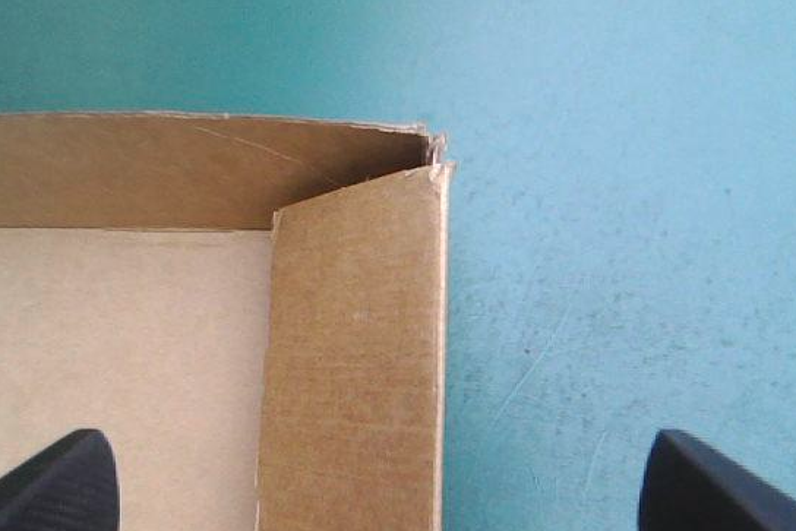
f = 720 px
Q1. Is the box located at x=212, y=288 positioned less than 100 mm from the arm's fingertips?
A1. No.

